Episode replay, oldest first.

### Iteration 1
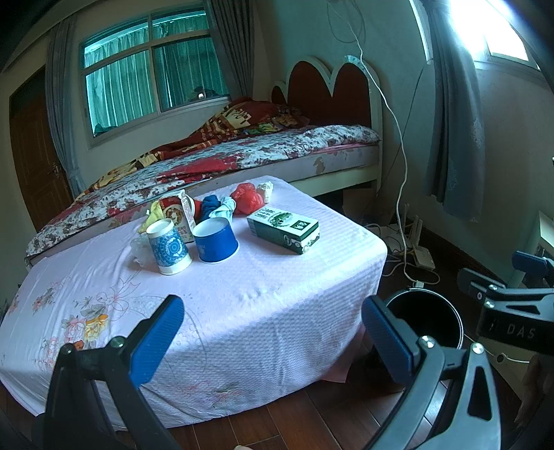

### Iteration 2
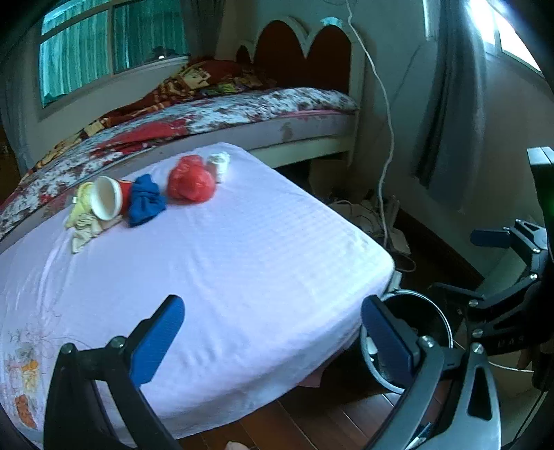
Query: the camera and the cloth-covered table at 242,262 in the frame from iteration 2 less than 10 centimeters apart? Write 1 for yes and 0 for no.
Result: 0
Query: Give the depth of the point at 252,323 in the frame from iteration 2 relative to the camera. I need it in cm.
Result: 18.1 centimeters
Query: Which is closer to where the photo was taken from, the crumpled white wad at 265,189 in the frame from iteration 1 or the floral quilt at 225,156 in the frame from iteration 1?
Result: the crumpled white wad
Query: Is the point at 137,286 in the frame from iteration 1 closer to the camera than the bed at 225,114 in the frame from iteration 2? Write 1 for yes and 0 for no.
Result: 1
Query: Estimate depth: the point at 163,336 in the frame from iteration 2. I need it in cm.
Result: 8.3 centimeters
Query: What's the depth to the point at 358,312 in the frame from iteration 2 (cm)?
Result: 21.7 centimeters
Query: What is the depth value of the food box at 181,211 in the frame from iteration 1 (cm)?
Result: 40.1 centimeters
